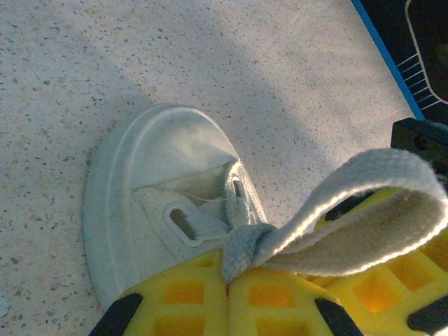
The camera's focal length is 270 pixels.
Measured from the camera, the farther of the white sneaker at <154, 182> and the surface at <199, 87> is the surface at <199, 87>.
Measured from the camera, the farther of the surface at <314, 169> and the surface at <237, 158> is the surface at <314, 169>.
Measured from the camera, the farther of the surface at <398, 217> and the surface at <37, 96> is the surface at <37, 96>.
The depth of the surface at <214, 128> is 6.3 in.
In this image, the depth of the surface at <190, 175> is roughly 5.6 in.
